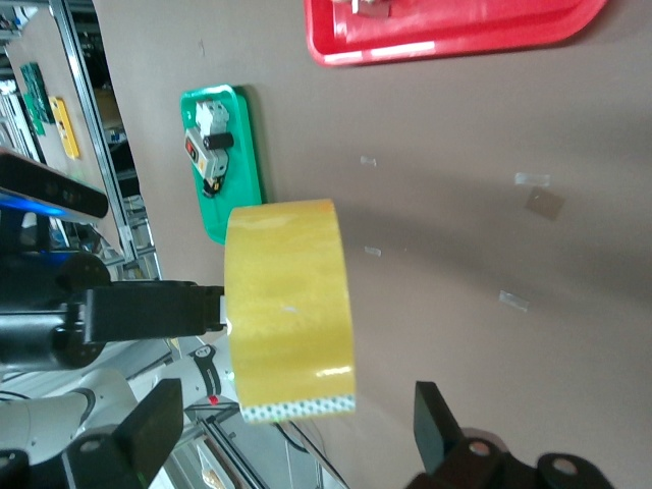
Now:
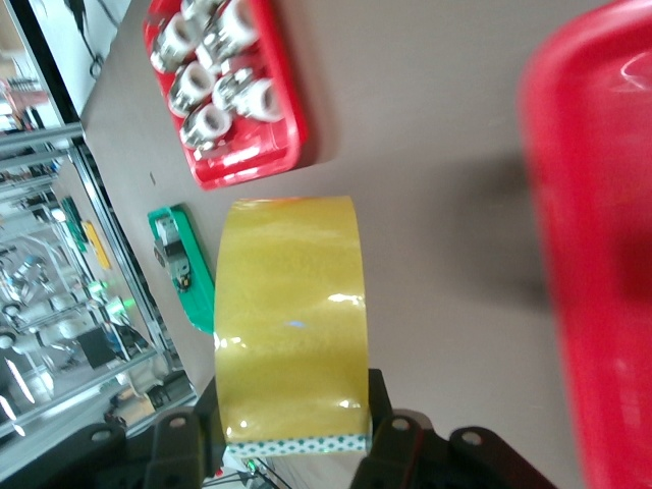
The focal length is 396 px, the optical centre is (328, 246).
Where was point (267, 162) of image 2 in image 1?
[489, 32]
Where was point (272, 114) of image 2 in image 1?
out of view
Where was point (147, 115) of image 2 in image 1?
out of view
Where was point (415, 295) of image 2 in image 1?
out of view
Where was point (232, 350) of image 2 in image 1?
moved
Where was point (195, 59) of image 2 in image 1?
out of view
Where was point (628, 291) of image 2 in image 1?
out of view
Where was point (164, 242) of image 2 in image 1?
[205, 132]
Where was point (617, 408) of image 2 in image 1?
out of view
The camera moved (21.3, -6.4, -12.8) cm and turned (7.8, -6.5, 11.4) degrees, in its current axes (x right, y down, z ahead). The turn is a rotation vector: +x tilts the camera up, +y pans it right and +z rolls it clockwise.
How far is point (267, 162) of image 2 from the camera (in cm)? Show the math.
Same point in image 1: (489, 32)
Lens distortion: small
Without the rotation = (489, 32) rotated by (-7.8, 6.5, -11.4) degrees = (490, 58)
Shift in x = 490 - 267 = 223 px
Pixels from centre = 490 - 328 = 162 px
Depth = (focal length * move right - pixels from centre * move ahead) / shift = (396 * 21.3 - 162 * (-12.8)) / 223 = (8434.8 - (-2073.6)) / 223 = 10508.4 / 223 = 47.1 cm
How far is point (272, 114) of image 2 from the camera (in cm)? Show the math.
Same point in image 1: out of view, so can't triangulate
Depth by eye ~ 40.9 cm
